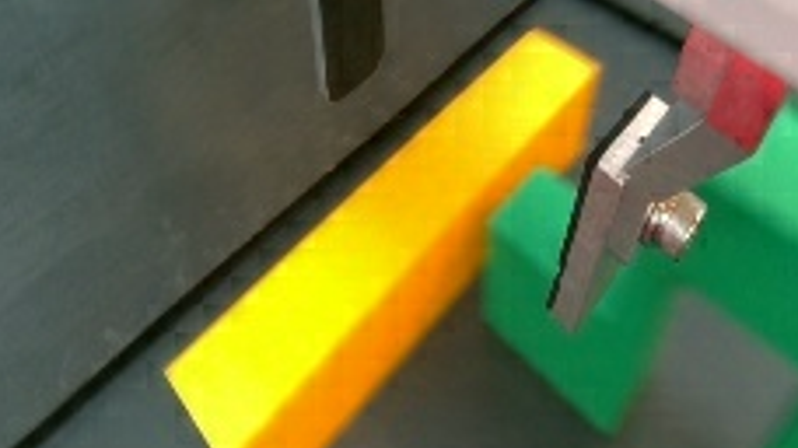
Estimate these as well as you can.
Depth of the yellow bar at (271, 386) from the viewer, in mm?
176 millimeters.

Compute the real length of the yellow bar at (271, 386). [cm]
19.7 centimeters.

